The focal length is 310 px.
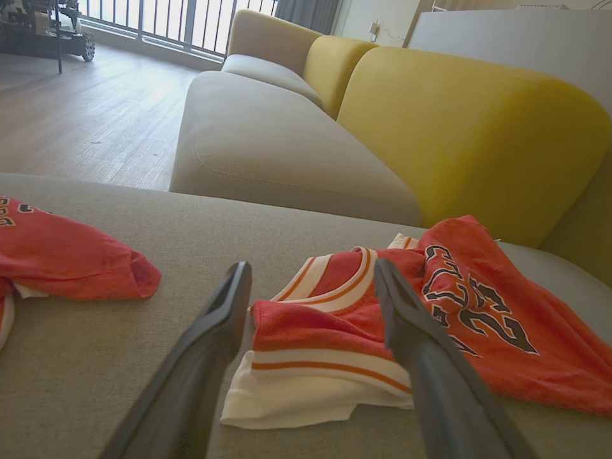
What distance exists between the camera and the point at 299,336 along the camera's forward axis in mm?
200

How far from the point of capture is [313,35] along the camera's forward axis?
7.786 feet

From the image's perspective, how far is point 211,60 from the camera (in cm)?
309.0

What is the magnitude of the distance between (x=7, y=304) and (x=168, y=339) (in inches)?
3.98

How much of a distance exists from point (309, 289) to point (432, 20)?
4.838 feet

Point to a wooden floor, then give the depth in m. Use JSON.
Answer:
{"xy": [30, 121], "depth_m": 1.252}

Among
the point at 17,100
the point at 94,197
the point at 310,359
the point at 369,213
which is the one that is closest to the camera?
the point at 310,359

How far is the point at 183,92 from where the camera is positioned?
227.4 centimetres

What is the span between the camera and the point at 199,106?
84.2 centimetres

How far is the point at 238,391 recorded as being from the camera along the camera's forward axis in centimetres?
19.4

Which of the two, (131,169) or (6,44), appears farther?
(6,44)

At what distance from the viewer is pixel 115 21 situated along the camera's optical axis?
9.398 ft

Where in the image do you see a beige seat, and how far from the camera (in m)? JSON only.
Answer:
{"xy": [278, 146], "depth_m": 0.693}

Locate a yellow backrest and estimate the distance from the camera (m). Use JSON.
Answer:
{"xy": [476, 128], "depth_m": 0.687}

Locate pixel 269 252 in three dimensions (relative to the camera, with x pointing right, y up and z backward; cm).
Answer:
(-3.8, -2.4, -32.7)

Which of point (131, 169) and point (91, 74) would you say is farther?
point (91, 74)

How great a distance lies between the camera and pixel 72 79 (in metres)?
1.829

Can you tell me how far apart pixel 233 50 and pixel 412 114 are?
2.060m

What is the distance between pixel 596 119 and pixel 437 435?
0.829 meters

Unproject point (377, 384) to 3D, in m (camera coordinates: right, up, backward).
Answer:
(0.045, -0.098, -0.199)
